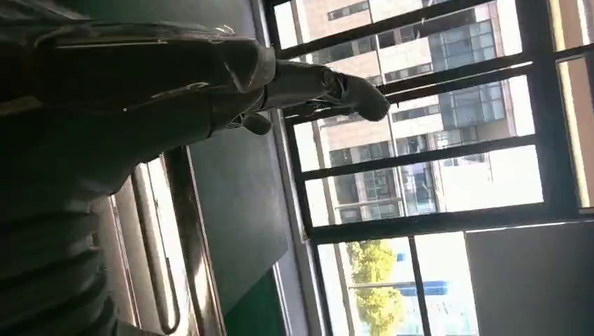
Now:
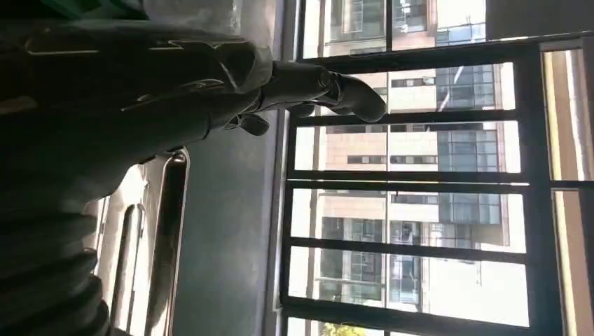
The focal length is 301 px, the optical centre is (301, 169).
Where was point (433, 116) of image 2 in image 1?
[420, 14]
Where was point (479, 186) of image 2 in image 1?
[478, 78]
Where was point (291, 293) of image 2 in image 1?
[314, 225]
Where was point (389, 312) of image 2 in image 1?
[409, 219]
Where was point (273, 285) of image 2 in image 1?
[296, 221]
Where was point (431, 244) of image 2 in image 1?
[438, 150]
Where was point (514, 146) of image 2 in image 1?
[512, 30]
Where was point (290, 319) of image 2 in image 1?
[319, 246]
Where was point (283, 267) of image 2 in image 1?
[301, 202]
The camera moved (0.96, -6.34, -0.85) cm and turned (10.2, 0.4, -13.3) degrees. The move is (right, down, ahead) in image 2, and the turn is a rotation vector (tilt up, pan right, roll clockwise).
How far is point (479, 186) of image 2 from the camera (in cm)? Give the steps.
In image 1: (478, 78)
Lens distortion: small
Without the rotation = (478, 78) rotated by (-10.2, -0.4, 13.3) degrees = (480, 175)
Parallax in y = 175 - 186 = -11 px
Pixels from centre = 175 - 169 = 6 px
Depth = (focal length × move down - pixels from centre × move ahead) / parallax = (301 × (-6.34) - 6 × (-0.85)) / (-11) = (-1908.34 - (-5.1)) / (-11) = -1903.24 / (-11) = 173.0 cm
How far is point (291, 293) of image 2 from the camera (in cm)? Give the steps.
In image 1: (314, 225)
Lens distortion: small
Without the rotation = (314, 225) rotated by (-10.2, -0.4, 13.3) degrees = (292, 284)
Parallax in y = 284 - 293 = -9 px, too small to triangulate
Estimated depth ≈ 202.9 cm
